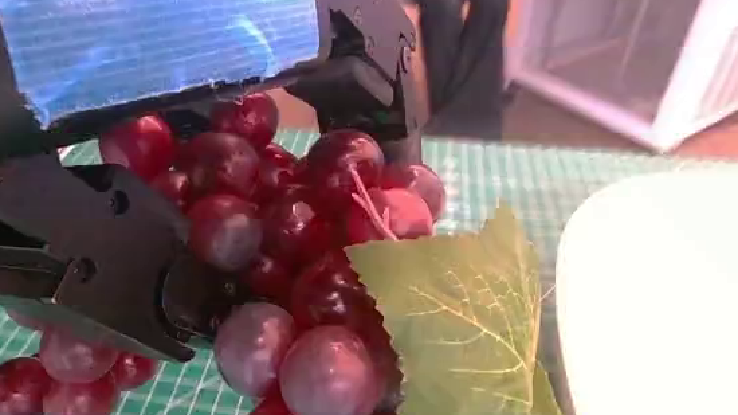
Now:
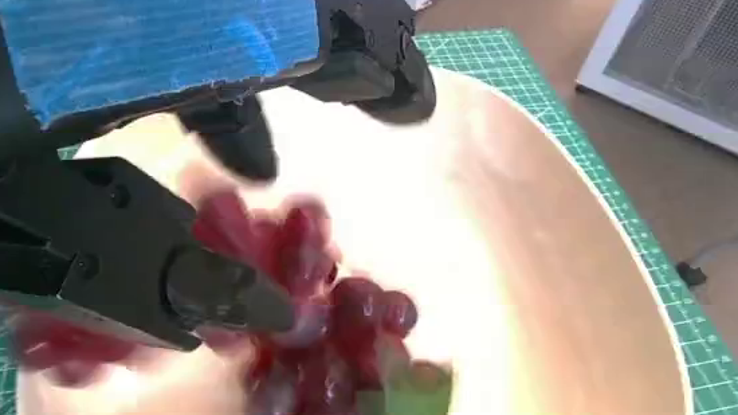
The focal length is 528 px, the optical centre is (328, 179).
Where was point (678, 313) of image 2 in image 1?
out of view
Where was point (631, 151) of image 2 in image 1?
out of view
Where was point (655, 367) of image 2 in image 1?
out of view
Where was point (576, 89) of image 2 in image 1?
out of view
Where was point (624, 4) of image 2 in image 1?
out of view
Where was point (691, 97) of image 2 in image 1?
out of view
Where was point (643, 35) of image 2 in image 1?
out of view
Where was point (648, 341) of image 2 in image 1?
out of view
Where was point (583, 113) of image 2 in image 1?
out of view
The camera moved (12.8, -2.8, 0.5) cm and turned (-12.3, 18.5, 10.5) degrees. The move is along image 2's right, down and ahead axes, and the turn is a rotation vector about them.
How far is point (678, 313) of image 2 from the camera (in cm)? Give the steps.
Match in image 1: out of view, so can't triangulate
Depth ≈ 25.7 cm
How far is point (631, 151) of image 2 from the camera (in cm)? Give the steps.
Match in image 1: out of view, so can't triangulate
Depth ≈ 145.3 cm
